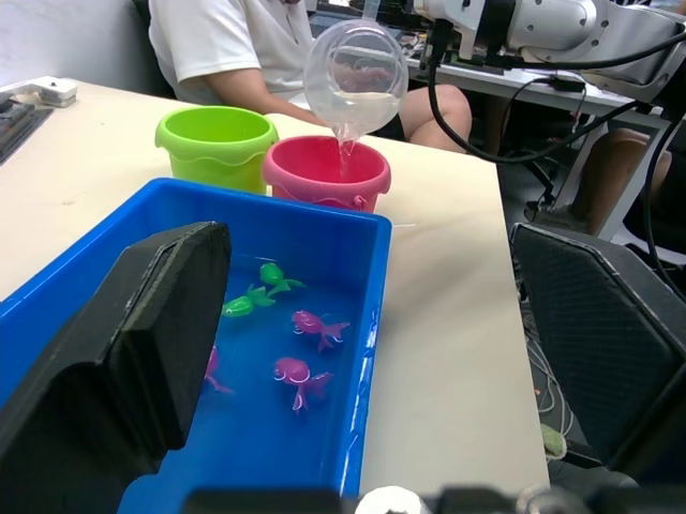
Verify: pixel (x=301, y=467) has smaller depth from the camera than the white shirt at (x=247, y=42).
Yes

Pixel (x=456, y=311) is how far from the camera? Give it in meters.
Approximately 0.356m

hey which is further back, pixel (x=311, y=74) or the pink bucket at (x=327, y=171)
The pink bucket at (x=327, y=171)

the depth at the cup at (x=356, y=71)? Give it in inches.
Approximately 13.2in

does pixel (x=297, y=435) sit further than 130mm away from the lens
Yes

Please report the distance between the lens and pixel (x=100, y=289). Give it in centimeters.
Approximately 6.3cm

